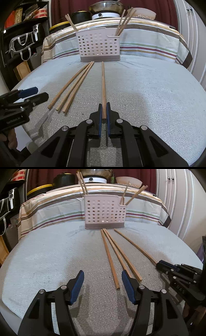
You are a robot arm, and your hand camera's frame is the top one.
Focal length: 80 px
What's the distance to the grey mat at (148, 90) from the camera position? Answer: around 16.2 cm
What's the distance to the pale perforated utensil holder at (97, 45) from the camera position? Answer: around 28.9 cm
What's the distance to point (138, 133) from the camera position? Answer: around 6.3 cm
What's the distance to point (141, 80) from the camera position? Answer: around 19.4 cm
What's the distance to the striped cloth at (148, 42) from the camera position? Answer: around 37.3 cm
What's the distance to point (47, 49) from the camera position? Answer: around 62.4 cm
